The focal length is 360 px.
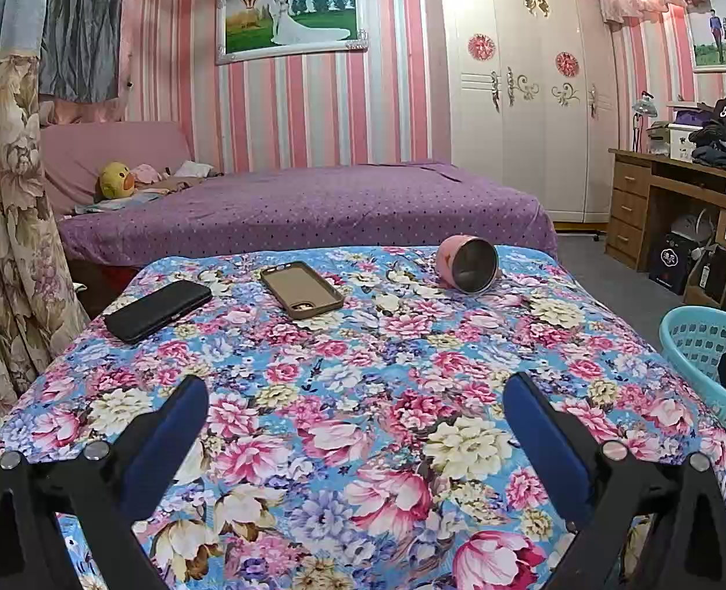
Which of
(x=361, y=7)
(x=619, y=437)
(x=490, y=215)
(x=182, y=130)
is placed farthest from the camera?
(x=182, y=130)

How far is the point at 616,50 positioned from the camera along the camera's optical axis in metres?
1.934

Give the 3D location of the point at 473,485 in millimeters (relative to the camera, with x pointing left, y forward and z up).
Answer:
(-74, 209, -129)

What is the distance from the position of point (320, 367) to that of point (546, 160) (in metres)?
2.707

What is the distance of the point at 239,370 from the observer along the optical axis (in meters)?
0.337

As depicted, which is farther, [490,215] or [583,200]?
[583,200]

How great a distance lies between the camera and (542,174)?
2399 mm

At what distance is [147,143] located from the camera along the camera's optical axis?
83.91 inches

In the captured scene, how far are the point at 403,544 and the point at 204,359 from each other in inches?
10.90

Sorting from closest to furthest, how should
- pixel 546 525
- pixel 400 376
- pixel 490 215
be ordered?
pixel 546 525 < pixel 400 376 < pixel 490 215

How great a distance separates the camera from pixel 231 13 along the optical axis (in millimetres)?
2284

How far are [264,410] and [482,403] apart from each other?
18.3cm

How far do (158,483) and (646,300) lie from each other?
2052 millimetres

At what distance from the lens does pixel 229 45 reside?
2422 millimetres

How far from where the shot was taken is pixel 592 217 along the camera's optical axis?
2.513m

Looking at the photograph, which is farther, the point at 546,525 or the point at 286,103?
the point at 286,103

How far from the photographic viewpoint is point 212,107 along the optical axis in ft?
8.744

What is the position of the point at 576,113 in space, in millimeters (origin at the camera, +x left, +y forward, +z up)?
(-1705, 2191, 1397)

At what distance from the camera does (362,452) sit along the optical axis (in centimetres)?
24.1

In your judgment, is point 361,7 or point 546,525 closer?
point 546,525

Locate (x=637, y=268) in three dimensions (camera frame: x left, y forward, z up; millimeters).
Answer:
(-1735, 1771, 133)

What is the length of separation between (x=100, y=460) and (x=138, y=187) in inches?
91.60

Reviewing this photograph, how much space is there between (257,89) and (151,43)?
1.085 meters
